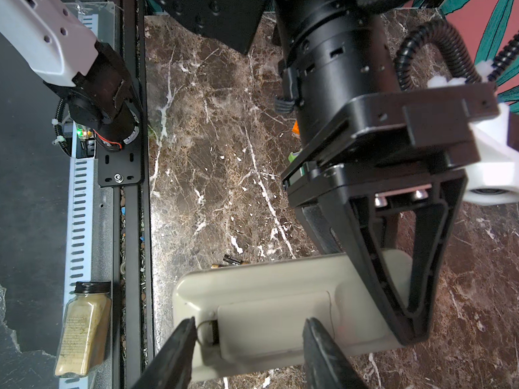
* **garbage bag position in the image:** no garbage bag visible
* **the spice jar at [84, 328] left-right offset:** left: 20.9 cm
